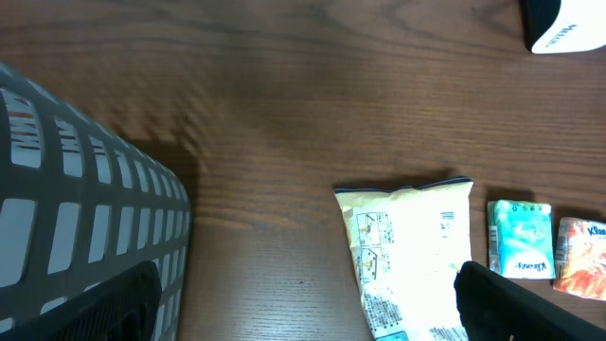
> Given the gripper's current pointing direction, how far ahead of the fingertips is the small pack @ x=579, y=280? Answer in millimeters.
146 mm
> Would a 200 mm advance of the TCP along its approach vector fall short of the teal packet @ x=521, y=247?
Nope
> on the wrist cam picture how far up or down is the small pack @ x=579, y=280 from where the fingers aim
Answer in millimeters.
150 mm down
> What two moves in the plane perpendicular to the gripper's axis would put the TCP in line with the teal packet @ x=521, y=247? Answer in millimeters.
207 mm right, then 122 mm down
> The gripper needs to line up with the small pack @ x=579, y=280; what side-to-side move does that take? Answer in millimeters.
263 mm right
